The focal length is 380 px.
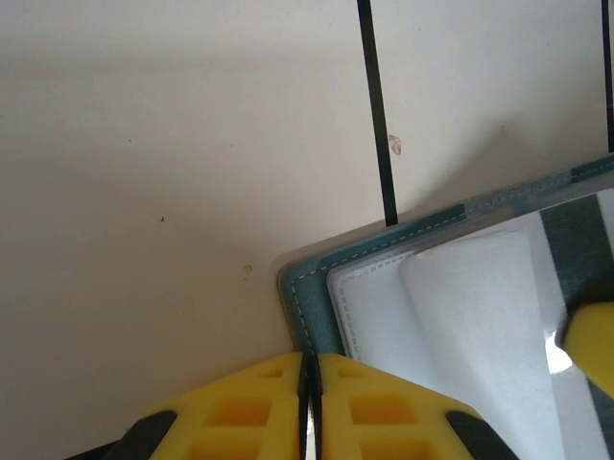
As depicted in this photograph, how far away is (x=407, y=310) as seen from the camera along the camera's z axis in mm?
97

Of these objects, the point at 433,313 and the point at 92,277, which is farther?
the point at 433,313

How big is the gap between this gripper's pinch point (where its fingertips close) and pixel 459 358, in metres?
0.04

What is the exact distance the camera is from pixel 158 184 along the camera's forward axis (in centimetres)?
7.9

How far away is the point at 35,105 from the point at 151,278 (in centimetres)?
3.9

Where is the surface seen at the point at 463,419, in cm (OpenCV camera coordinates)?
(2.5, 3.0, 6.0)

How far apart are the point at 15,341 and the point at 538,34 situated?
0.16 m

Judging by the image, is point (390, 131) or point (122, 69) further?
point (390, 131)

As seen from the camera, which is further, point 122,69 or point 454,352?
point 454,352

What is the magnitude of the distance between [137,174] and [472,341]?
94 mm

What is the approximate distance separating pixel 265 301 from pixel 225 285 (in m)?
0.01

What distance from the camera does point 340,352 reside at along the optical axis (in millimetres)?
94

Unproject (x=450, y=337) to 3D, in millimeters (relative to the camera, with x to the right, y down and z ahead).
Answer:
(39, 28, 101)

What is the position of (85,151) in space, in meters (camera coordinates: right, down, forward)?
(-0.043, -0.016, 0.074)

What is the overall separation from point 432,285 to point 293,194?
0.141ft

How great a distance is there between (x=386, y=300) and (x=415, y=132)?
46 millimetres

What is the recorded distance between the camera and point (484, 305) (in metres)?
0.10

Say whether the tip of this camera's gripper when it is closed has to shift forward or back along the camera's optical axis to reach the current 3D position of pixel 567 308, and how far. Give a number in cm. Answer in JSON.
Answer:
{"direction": "forward", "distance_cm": 2.2}

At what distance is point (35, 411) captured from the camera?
0.239 ft

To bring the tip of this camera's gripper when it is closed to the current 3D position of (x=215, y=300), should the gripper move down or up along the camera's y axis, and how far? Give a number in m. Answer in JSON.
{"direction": "up", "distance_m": 0.019}

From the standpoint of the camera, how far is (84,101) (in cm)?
7.3

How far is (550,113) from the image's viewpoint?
12.4 centimetres

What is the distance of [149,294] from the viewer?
0.262 ft

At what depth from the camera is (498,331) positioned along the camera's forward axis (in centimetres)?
10.5

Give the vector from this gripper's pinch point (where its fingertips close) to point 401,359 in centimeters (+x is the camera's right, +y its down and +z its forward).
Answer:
(2.3, -0.1, 0.4)
